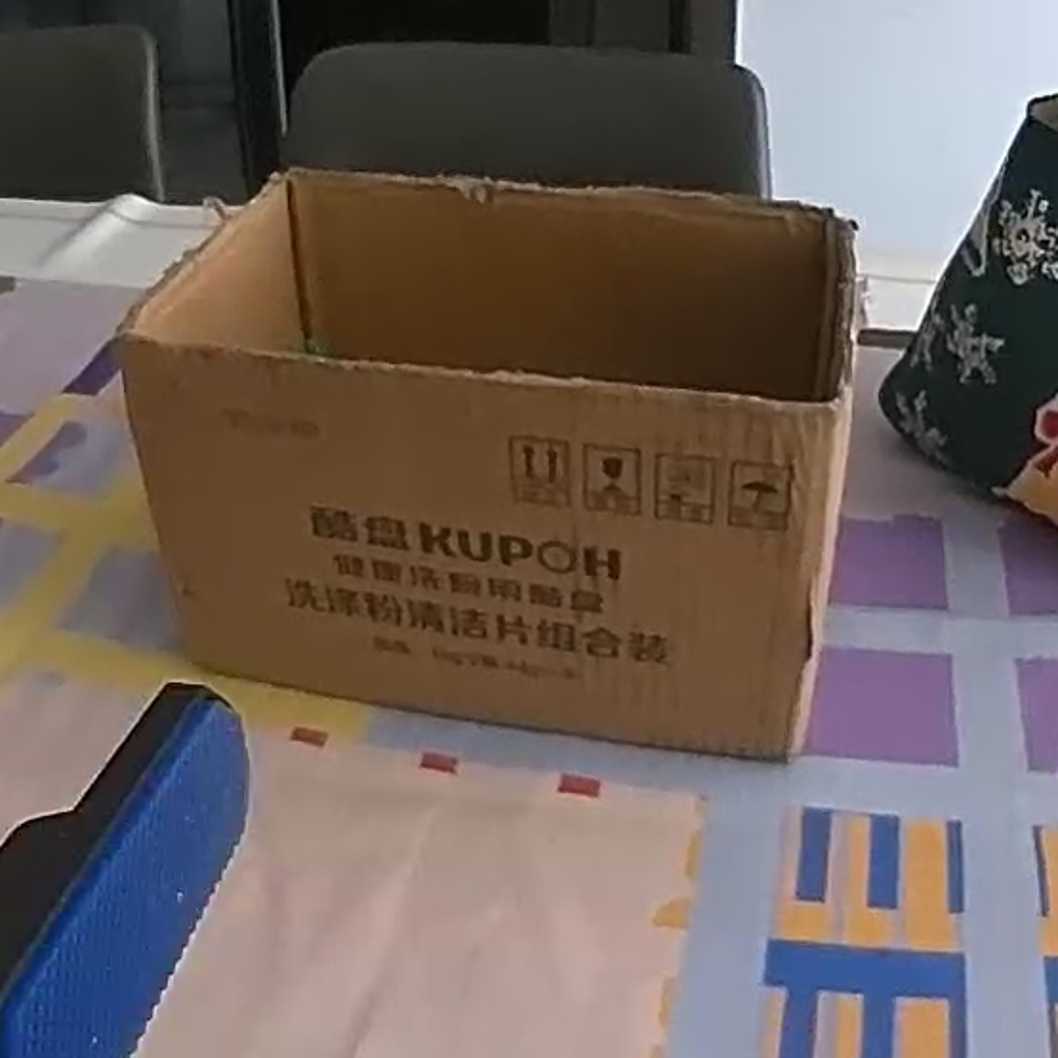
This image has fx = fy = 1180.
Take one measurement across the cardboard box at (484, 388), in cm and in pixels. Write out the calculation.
Real span ≈ 20.6 cm
Edges: (448, 714), (507, 185)
Span in pixels = √((507 - 448)² + (714 - 185)²) = 532 px
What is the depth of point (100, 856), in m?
0.084
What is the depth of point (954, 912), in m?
0.341
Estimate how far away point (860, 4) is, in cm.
145.6
